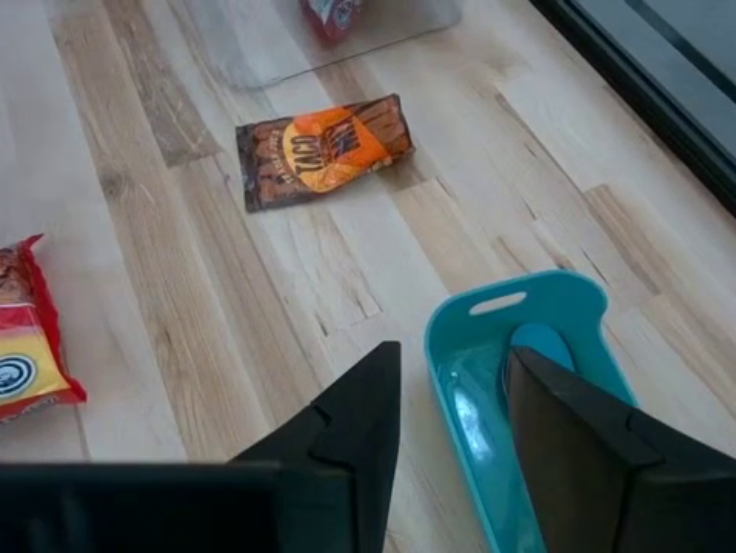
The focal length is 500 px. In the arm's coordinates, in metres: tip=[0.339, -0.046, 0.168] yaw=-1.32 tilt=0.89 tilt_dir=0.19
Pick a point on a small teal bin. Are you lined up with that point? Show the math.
Small teal bin: pixel (565, 302)
Spot straight below the gripper: (404, 483)
Offset right in the image ≈ 0.087 m
Offset up in the image ≈ 0.091 m
Image right, in the arm's axes = (cos(yaw), sin(yaw)) = (cos(-1.32), sin(-1.32)) = (0.248, -0.969)
Image up, in the arm's axes = (-sin(yaw), cos(yaw)) = (0.969, 0.248)
Move = offset right × image right + offset up × image up = 0.087 × (0.248, -0.969) + 0.091 × (0.969, 0.248) = (0.110, -0.062) m
New position = tip + move = (0.339, -0.046) + (0.110, -0.062) = (0.449, -0.108) m
Length of the move = √(0.110² + (-0.062)²) = 0.126 m
Lined up (within 0.02 m)? 0.126 ≥ 0.02, so no
